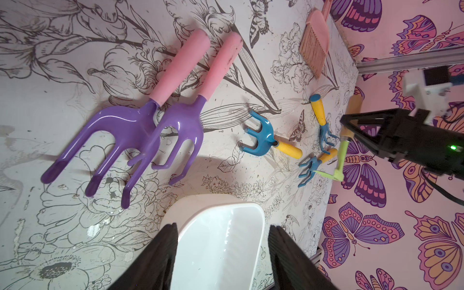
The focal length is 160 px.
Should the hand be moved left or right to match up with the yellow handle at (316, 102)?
right
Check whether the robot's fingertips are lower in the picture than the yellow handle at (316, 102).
yes
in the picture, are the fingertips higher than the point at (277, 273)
yes
